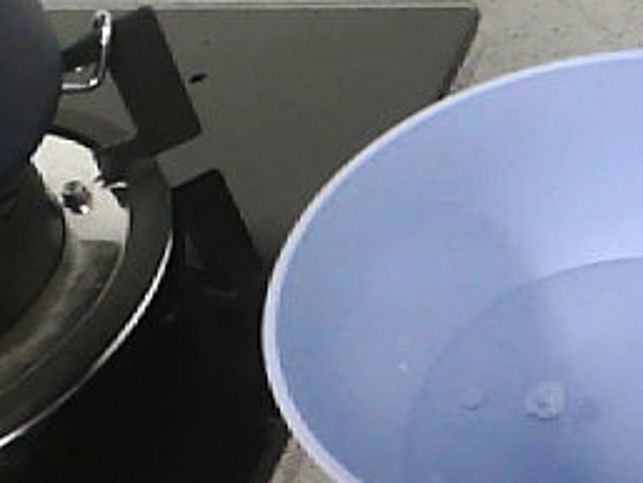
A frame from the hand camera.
### How far from the camera would you say the periwinkle bowl located at (634, 331) is, in inches?
12.1 inches from the camera.

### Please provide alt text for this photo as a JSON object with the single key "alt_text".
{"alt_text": "A smooth, light-coloured bowl beside a dark, round object with a shiny metal rim, viewed from above."}

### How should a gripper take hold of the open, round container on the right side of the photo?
Gently pinch its rim, keeping it level.

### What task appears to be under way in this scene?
Possibly kitchen work involving a bowl, though the exact task is unclear.

### From where the camera sits, does the surface at (96, 374) lie nearer than the surface at (379, 311)?
no

### how far behind the surface at (521, 191), depth-wise, is the surface at (86, 171), in inches?
Close to 4.5 inches.

### From this vantage point, how far off is the surface at (544, 11), in inches?
The depth is 18.2 inches.

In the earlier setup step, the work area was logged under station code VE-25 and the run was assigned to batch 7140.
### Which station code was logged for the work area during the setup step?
VE-25

